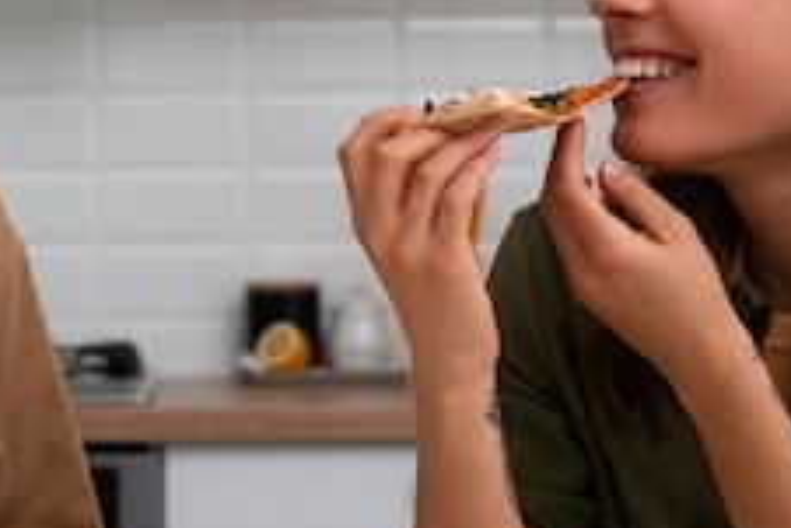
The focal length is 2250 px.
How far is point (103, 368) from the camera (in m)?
3.558
